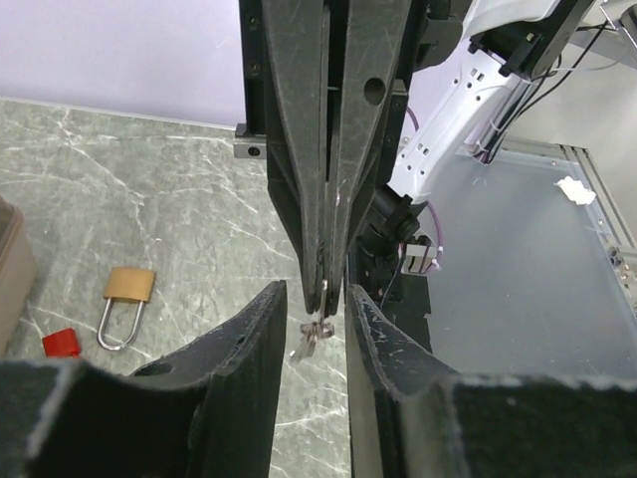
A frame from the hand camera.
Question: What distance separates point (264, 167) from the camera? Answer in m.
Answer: 0.767 m.

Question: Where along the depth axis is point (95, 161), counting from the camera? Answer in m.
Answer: Estimated at 0.713 m.

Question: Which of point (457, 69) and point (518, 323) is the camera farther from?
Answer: Probably point (518, 323).

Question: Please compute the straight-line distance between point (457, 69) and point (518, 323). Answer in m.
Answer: Looks like 0.402 m.

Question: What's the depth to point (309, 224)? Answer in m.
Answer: 0.153 m.

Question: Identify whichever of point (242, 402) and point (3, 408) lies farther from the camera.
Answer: Point (242, 402), I'd say.

